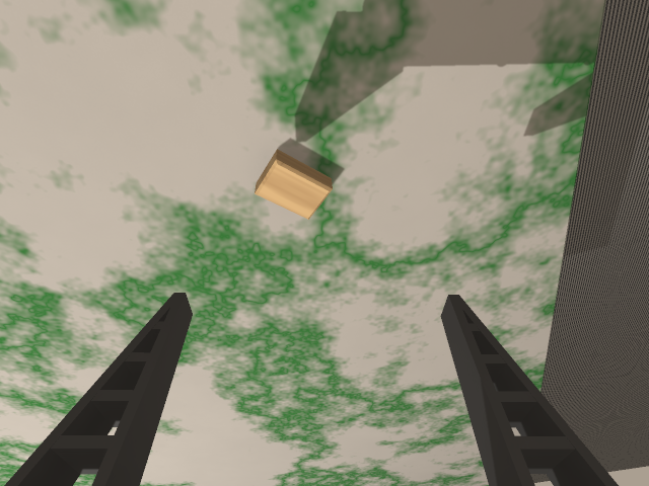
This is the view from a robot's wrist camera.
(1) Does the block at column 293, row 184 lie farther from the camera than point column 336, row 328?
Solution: no
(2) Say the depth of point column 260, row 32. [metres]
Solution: roughly 0.158 metres
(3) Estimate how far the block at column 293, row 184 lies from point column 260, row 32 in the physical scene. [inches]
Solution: roughly 2.8 inches
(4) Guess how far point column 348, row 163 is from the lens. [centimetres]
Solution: roughly 20.3 centimetres
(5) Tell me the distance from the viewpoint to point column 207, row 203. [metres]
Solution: roughly 0.215 metres
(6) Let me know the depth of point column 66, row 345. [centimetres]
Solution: roughly 30.1 centimetres
